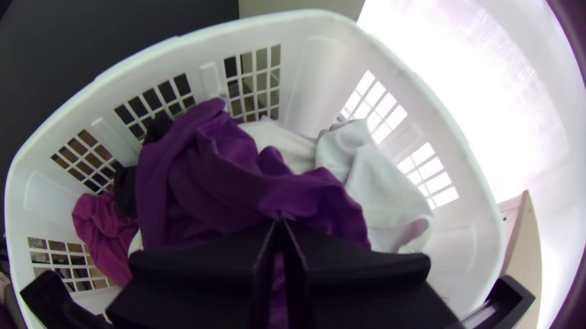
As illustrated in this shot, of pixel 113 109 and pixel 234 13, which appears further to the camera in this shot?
pixel 234 13

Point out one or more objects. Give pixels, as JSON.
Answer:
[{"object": "wadded magenta cloth", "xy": [104, 228]}, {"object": "rumpled purple cloth garment", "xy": [208, 176]}]

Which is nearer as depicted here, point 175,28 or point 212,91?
point 212,91

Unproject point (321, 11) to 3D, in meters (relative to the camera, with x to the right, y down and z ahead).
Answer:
(0.061, -0.218, 0.228)

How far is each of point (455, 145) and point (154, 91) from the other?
34.8 centimetres

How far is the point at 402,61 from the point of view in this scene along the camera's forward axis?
197 mm

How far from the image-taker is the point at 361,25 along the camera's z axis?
34.0 centimetres

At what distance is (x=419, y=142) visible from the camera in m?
0.214

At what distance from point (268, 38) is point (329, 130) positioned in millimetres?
142

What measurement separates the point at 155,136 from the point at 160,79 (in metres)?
0.075

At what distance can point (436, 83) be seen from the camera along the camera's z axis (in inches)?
11.27

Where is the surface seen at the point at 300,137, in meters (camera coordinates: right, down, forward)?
(0.027, -0.038, 0.257)

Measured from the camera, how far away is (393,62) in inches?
7.89

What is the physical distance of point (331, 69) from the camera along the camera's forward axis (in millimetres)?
277

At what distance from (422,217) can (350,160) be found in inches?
4.39

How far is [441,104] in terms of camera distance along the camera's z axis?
6.93 inches

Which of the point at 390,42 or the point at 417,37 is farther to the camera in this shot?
the point at 390,42

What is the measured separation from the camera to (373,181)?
0.228m
